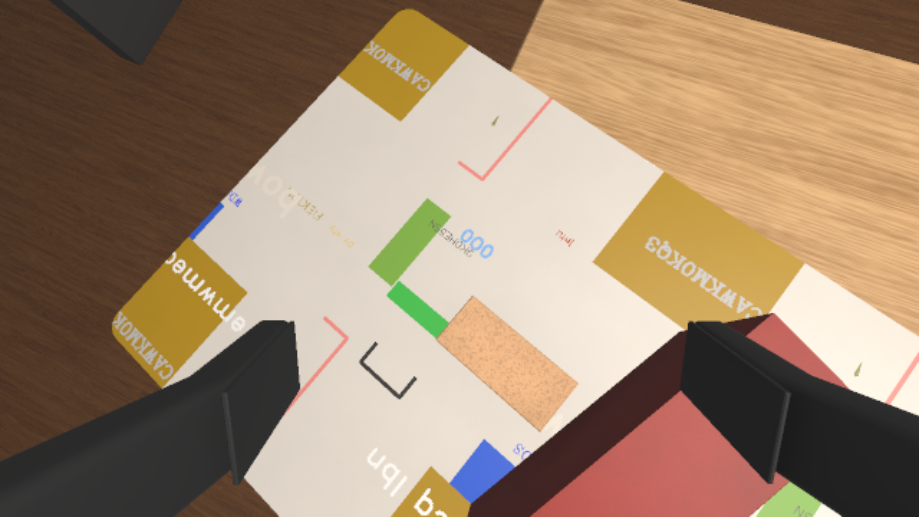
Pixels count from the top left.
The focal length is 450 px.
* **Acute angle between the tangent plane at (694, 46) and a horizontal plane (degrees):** 0
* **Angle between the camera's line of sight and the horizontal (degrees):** 75
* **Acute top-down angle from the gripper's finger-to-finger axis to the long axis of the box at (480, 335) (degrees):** 41
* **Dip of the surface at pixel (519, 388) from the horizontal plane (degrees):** 0
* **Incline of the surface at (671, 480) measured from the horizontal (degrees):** 0
